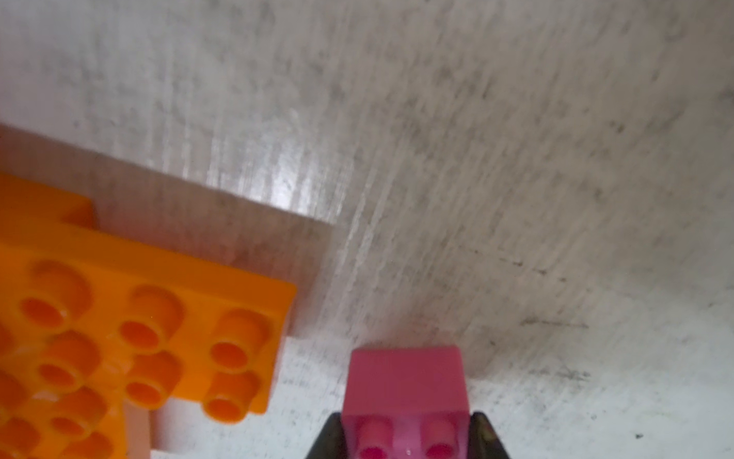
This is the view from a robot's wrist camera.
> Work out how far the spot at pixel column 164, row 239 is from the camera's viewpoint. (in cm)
9.0 centimeters
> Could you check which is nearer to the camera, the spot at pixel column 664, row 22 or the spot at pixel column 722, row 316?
The spot at pixel column 664, row 22
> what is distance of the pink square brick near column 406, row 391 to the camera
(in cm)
8.8 centimeters
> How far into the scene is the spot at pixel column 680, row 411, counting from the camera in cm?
11.2 centimeters
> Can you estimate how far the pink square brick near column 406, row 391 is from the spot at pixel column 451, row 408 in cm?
1.2 centimeters
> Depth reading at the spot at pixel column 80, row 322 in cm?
7.8 centimeters
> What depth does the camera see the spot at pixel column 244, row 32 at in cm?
6.9 centimeters
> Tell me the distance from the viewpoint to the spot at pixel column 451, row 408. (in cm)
8.4 centimeters
